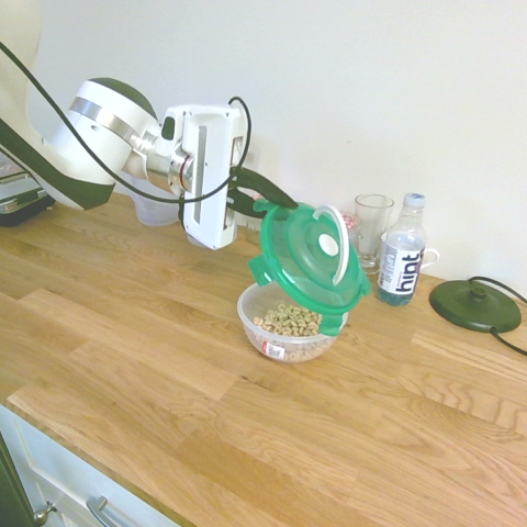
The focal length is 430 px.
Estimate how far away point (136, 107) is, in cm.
57.7
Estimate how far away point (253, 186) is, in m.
0.560
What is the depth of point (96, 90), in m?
0.555
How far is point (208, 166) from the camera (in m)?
0.585
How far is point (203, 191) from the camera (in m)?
0.608
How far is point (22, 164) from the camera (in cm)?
50.2
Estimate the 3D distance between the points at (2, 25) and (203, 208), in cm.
32.0
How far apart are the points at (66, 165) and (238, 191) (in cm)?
21.9
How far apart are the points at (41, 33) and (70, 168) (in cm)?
16.9
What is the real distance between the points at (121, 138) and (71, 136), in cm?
6.1
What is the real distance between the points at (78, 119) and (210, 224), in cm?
22.0
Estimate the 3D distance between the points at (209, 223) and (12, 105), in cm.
28.6
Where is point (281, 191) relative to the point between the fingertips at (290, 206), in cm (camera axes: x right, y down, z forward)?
-1.1, -2.1, 0.7
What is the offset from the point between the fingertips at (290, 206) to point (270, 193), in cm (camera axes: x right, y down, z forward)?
-2.5, -1.6, -0.3
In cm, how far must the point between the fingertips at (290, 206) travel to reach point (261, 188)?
4.4
